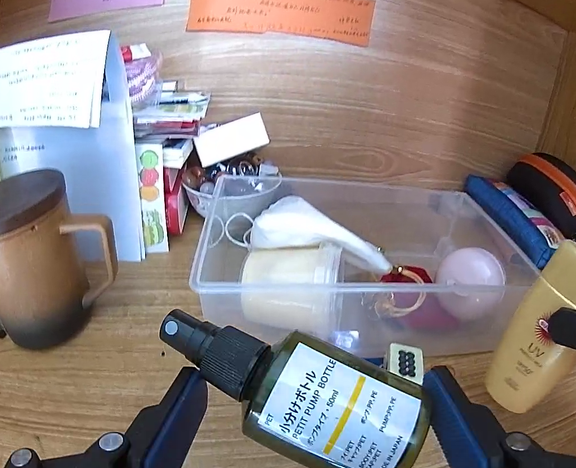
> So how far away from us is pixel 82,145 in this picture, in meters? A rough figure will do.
0.26 meters
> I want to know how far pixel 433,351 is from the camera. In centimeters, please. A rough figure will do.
24 centimeters
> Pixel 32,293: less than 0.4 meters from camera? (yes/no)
yes
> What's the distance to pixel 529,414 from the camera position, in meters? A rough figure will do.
0.19 meters
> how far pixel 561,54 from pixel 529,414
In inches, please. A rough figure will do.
21 inches
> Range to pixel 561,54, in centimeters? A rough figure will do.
36 centimeters
